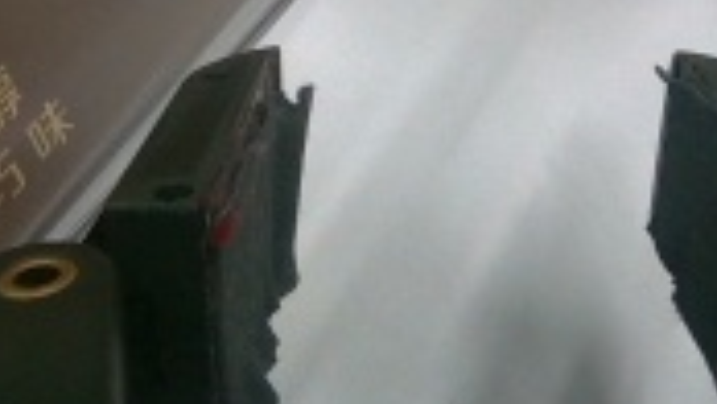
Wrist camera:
Which one is closer up, the spot at pixel (x=397, y=35) or the spot at pixel (x=574, y=352)?
=> spot at pixel (x=574, y=352)
I want to know how far the spot at pixel (x=133, y=249) is from the camera. Measure in meters.
=> 0.071
What's the depth of the spot at pixel (x=694, y=84) in this frame, in meters?
=> 0.084
